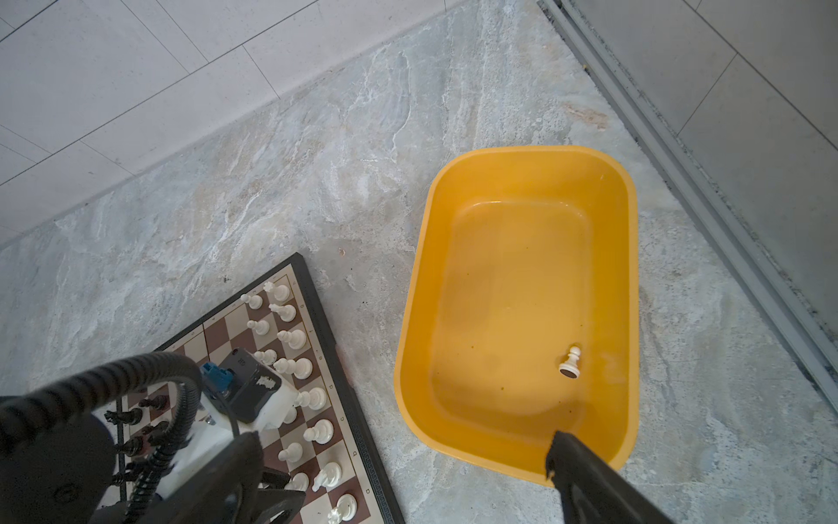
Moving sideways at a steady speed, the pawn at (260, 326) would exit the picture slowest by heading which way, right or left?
right
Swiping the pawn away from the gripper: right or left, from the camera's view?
left
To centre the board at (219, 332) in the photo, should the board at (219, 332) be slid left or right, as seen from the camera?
right
